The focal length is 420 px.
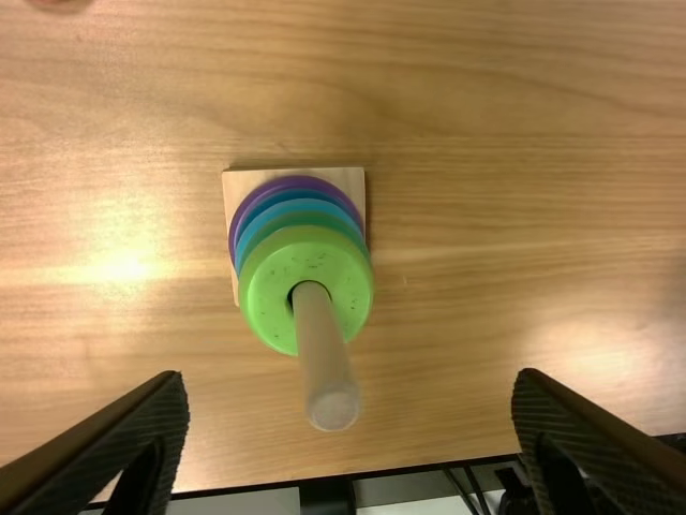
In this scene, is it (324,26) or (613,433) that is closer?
(613,433)

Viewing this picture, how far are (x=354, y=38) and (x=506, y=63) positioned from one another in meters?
0.099

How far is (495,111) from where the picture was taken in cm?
27.2

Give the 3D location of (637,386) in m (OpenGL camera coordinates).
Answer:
(0.254, -0.115, -0.363)

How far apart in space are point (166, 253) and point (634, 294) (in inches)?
13.89

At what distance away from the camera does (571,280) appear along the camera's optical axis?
320 millimetres

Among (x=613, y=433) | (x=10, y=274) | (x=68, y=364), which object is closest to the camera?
(x=613, y=433)

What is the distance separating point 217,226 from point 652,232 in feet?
1.055

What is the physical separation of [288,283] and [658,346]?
354 millimetres

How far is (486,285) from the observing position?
0.309m

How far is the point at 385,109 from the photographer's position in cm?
26.1

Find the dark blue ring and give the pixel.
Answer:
(288, 196)

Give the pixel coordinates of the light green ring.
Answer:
(322, 251)

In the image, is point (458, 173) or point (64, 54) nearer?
point (64, 54)

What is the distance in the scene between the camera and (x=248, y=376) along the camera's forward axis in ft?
0.978

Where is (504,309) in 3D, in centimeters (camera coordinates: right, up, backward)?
(12.0, -4.1, -31.7)

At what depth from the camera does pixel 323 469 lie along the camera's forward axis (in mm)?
332

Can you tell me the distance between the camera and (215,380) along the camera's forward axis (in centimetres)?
29.5

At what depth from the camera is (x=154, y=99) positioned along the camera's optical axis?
23.9cm

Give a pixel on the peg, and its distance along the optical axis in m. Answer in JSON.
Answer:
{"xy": [324, 355], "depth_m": 0.114}

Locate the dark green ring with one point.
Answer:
(307, 221)
